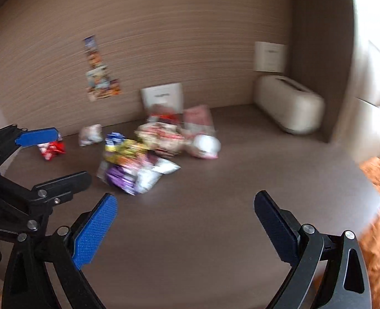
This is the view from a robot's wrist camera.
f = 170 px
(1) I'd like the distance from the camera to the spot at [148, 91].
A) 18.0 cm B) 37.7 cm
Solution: B) 37.7 cm
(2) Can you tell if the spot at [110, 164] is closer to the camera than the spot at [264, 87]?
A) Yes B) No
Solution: A) Yes
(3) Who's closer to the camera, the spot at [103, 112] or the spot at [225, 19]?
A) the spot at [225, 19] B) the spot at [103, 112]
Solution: A) the spot at [225, 19]
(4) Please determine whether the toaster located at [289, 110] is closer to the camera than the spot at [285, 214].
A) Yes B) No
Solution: B) No
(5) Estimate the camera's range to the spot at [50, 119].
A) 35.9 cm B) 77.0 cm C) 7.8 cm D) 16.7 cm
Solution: A) 35.9 cm
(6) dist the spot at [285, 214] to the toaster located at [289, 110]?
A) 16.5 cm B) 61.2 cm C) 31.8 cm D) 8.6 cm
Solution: C) 31.8 cm
